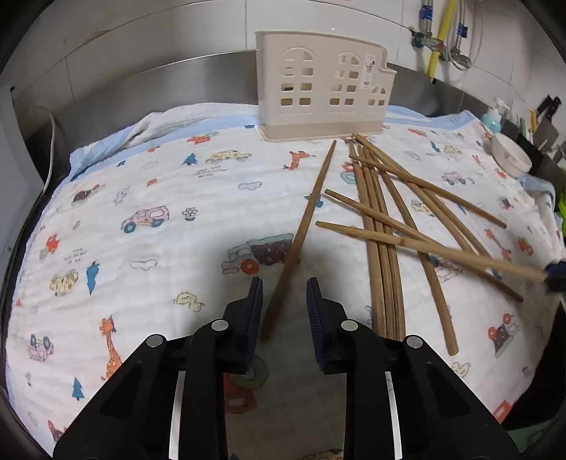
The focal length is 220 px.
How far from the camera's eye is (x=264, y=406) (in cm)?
8.6

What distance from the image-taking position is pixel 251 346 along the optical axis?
74 mm

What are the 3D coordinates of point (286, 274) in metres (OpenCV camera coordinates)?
(0.001, 0.029, 0.141)

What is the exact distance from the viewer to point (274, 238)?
15.9cm

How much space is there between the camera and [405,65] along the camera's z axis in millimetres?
343

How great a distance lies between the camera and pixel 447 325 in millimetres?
110

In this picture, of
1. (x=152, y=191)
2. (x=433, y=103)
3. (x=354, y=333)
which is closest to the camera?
(x=354, y=333)

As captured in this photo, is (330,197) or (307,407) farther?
(330,197)

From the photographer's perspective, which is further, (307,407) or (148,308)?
(148,308)

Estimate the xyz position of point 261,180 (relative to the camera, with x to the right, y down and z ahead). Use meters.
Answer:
(-0.023, -0.046, 0.203)

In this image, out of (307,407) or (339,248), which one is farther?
(339,248)

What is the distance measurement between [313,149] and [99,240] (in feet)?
0.83

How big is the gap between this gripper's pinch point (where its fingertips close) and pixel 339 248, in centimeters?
5.1

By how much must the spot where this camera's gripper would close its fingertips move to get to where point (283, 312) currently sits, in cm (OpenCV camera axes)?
(-0.1, 1.5, -0.7)

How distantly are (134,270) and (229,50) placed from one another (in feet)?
1.14

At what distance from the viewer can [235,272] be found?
0.14 meters

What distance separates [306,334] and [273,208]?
10.3 centimetres

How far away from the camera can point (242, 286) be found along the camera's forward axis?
13.4 centimetres

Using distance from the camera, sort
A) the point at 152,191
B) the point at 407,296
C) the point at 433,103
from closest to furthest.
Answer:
the point at 407,296, the point at 152,191, the point at 433,103

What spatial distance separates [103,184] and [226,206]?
0.19 metres

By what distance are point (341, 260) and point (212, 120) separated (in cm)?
27.7

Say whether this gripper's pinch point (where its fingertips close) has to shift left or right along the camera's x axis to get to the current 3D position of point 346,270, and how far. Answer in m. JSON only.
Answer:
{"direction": "right", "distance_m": 0.042}

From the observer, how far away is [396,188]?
7.82 inches

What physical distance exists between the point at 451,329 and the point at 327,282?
3.98 inches

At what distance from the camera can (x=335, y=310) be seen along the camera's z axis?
0.09 meters

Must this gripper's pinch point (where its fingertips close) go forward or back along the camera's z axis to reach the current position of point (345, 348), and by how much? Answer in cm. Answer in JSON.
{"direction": "back", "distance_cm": 6.1}

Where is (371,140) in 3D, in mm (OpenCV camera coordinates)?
(121, -124, 270)
